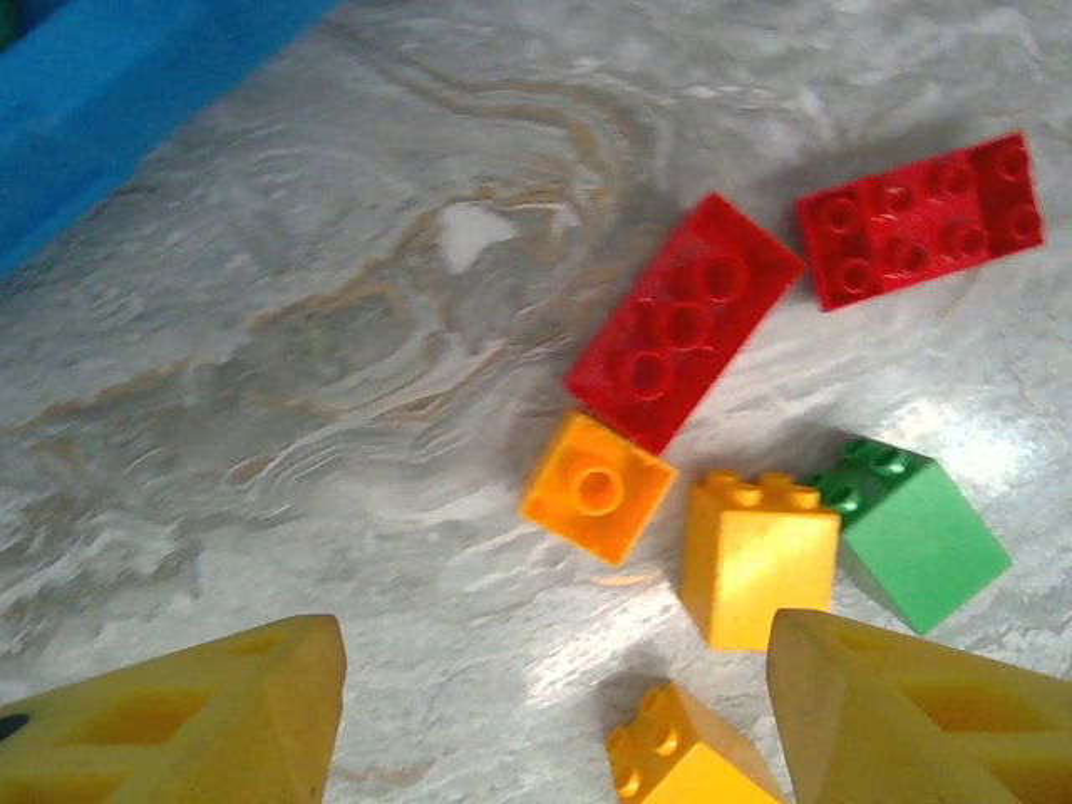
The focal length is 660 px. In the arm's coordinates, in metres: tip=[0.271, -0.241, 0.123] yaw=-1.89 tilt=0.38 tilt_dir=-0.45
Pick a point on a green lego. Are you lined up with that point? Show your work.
Green lego: at (922, 551)
Where the gripper would land: (537, 512)
Gap right in the picture ≈ 0.101 m
Gap up in the picture ≈ -0.011 m
Picture right, in the arm's axes = (cos(yaw), sin(yaw)) = (cos(-1.89), sin(-1.89)) = (-0.314, -0.949)
Picture up, in the arm's axes = (-sin(yaw), cos(yaw)) = (0.949, -0.314)
Move = gap right × picture right + gap up × picture up = 0.101 × (-0.314, -0.949) + (-0.011) × (0.949, -0.314) = (-0.042, -0.092) m
Goal = tip + move = (0.271, -0.241) + (-0.042, -0.092) = (0.229, -0.333) m
Distance to move = √((-0.042)² + (-0.092)²) = 0.101 m
Lined up (within 0.02 m)? 0.101 ≥ 0.02, so no
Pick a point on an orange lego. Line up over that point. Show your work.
Orange lego: at (597, 489)
Where the gripper would land: (537, 512)
Gap right in the picture ≈ 0.016 m
Gap up in the picture ≈ 0.005 m
Picture right, in the arm's axes = (cos(yaw), sin(yaw)) = (cos(-1.89), sin(-1.89)) = (-0.314, -0.949)
Picture up, in the arm's axes = (-sin(yaw), cos(yaw)) = (0.949, -0.314)
Move = gap right × picture right + gap up × picture up = 0.016 × (-0.314, -0.949) + 0.005 × (0.949, -0.314) = (0.000, -0.017) m
Goal = tip + move = (0.271, -0.241) + (0.000, -0.017) = (0.271, -0.258) m
Distance to move = √(0.000² + (-0.017)²) = 0.017 m
Lined up before moving (within 0.02 m)? 0.017 < 0.02, so yes
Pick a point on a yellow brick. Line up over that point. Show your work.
Yellow brick: at (679, 754)
Where the gripper would land: (537, 512)
Gap right in the picture ≈ 0.038 m
Gap up in the picture ≈ -0.067 m
Picture right, in the arm's axes = (cos(yaw), sin(yaw)) = (cos(-1.89), sin(-1.89)) = (-0.314, -0.949)
Picture up, in the arm's axes = (-sin(yaw), cos(yaw)) = (0.949, -0.314)
Move = gap right × picture right + gap up × picture up = 0.038 × (-0.314, -0.949) + (-0.067) × (0.949, -0.314) = (-0.076, -0.015) m
Goal = tip + move = (0.271, -0.241) + (-0.076, -0.015) = (0.195, -0.256) m
Distance to move = √((-0.076)² + (-0.015)²) = 0.077 m
Lined up before moving (within 0.02 m)? 0.077 ≥ 0.02, so no
